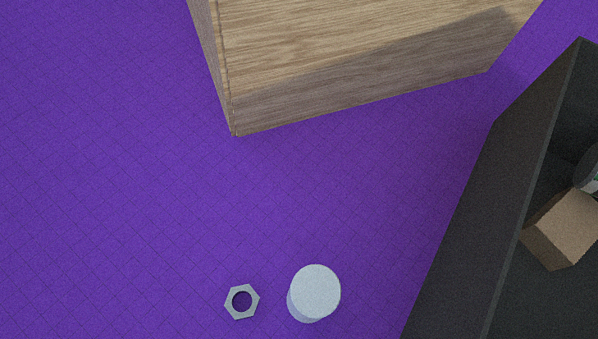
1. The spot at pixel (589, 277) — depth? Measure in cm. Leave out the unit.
43.1
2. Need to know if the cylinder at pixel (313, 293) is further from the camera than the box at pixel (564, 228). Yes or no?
no
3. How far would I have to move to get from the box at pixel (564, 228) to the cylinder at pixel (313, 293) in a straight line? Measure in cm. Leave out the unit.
31.4
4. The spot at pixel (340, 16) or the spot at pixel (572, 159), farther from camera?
spot at pixel (572, 159)
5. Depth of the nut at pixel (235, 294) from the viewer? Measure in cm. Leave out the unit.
38.2
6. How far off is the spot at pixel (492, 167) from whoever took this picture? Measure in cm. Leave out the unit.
41.1
